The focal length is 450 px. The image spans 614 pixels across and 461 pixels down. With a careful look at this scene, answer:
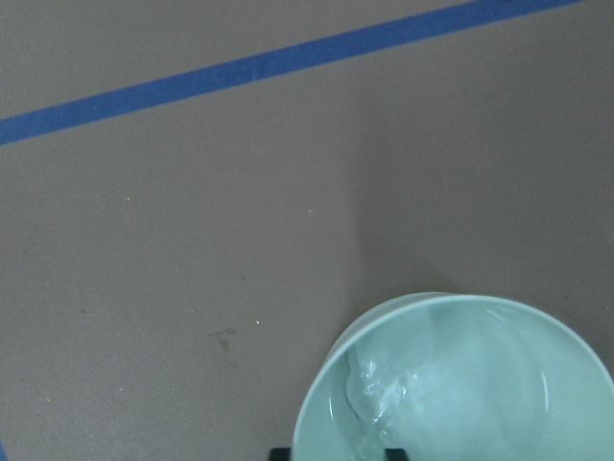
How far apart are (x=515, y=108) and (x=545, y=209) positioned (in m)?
0.05

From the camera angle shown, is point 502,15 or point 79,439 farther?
point 79,439

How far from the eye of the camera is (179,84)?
0.19m

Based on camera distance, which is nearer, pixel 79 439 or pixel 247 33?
pixel 247 33

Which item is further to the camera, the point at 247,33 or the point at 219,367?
the point at 219,367

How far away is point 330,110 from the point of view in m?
0.19

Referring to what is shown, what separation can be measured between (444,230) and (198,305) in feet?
0.38

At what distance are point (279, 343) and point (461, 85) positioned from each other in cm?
13.9

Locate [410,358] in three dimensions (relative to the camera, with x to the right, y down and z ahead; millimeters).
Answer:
(46, 56, 197)

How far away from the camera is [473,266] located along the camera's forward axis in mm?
200

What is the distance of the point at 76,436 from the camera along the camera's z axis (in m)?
0.21

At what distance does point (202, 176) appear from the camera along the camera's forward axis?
0.19 m

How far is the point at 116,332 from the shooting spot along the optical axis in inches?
7.98

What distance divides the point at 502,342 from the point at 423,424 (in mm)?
51

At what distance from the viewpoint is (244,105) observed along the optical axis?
0.19 metres

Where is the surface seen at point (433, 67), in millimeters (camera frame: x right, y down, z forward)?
(53, -70, 188)

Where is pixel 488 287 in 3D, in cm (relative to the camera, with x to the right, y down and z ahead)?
(8.3, 2.5, 20.2)

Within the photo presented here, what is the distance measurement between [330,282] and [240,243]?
0.04 meters

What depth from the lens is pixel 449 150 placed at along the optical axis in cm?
19.3

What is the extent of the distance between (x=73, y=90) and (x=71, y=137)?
20mm

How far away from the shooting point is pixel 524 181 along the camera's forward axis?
0.642 ft
